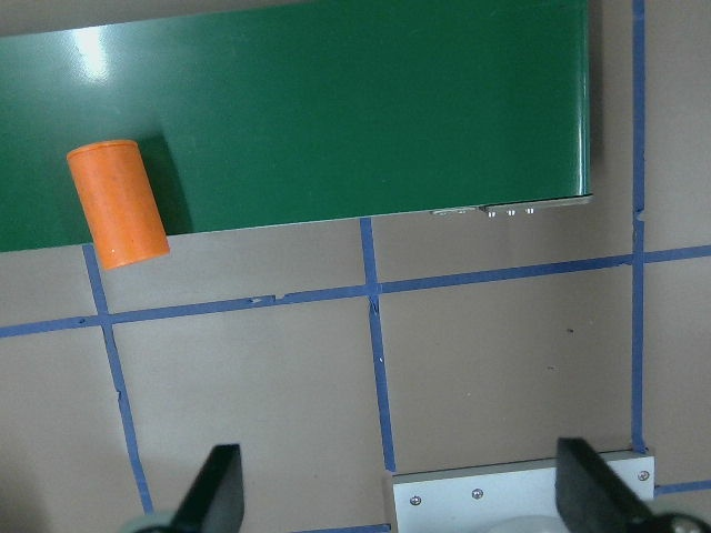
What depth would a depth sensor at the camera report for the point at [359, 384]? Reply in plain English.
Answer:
Relative to the camera, the point at [359, 384] sits at a depth of 19.1 in.
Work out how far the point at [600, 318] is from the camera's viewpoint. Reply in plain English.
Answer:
The range from the camera to the point at [600, 318] is 18.5 in.
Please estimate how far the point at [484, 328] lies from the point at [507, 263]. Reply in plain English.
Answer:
Measured point to point, the point at [484, 328] and the point at [507, 263] are 2.5 in apart.
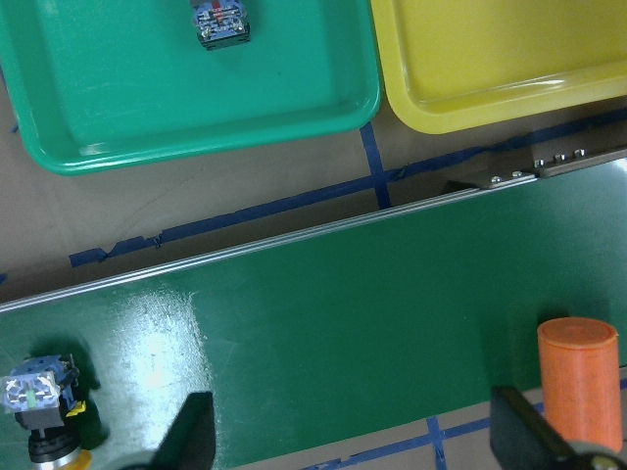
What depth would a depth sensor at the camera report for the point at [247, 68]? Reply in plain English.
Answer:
Relative to the camera, the point at [247, 68] sits at a depth of 13.1 in.
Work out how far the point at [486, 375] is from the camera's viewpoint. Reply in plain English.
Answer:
The range from the camera to the point at [486, 375] is 12.6 in.
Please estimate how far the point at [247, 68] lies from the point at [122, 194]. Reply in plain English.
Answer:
Measured point to point, the point at [247, 68] and the point at [122, 194] are 5.3 in apart.
